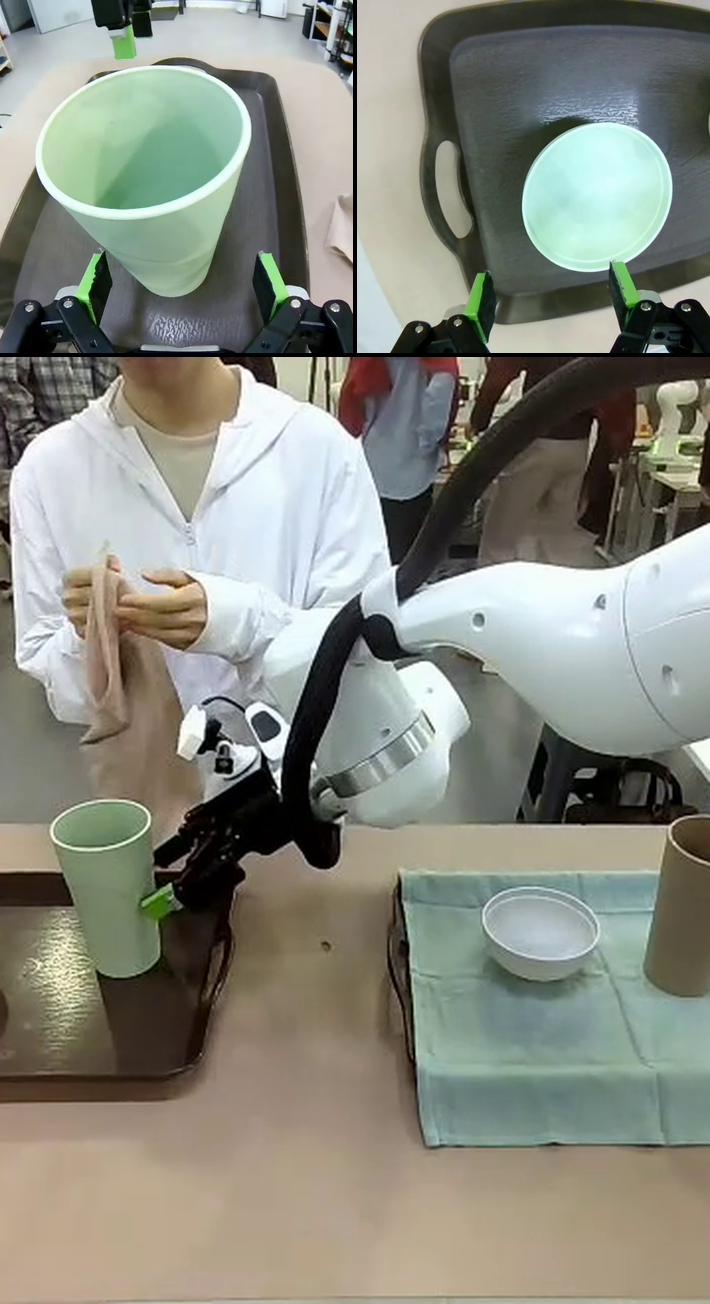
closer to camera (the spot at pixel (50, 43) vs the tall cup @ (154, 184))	The tall cup @ (154, 184)
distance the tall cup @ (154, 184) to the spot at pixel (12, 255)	18 centimetres
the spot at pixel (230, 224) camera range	24 centimetres
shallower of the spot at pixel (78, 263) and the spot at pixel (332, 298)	The spot at pixel (332, 298)
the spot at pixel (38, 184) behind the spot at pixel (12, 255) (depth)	5 centimetres
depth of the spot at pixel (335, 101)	36 centimetres
